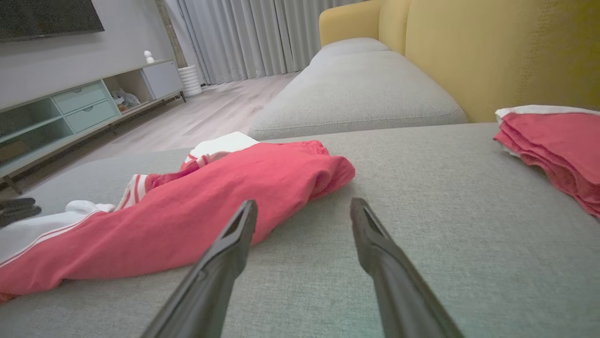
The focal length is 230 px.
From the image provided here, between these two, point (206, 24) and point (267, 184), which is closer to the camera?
point (267, 184)

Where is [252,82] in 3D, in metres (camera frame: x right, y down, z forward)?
(-0.665, -1.455, 3.198)

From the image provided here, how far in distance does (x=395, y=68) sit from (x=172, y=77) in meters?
2.71

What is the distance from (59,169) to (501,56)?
2.49 m

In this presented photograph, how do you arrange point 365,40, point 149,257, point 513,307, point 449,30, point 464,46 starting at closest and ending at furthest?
point 513,307
point 149,257
point 464,46
point 449,30
point 365,40

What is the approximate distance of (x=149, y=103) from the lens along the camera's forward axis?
2.35 m

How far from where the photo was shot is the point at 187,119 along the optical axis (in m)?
2.17

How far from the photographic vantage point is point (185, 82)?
297.1 centimetres

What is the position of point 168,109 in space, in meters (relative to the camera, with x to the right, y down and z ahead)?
(-1.538, -0.914, 2.680)

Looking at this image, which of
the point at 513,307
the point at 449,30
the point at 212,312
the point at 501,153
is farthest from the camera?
the point at 449,30

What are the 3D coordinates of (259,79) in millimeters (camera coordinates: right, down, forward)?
(-592, -1586, 3378)

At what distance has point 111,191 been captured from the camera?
33.1cm

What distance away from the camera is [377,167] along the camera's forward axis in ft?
0.88

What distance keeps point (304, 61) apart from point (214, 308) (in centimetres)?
375.6

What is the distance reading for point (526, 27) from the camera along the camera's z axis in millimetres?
384

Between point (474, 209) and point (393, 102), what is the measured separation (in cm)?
41.4

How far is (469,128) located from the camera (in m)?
0.34

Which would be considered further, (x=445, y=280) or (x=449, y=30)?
(x=449, y=30)

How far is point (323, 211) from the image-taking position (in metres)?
0.22

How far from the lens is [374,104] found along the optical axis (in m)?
0.55

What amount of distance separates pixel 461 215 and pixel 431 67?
0.87m

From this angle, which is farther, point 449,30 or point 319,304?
point 449,30

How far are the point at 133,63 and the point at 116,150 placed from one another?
53.95 inches
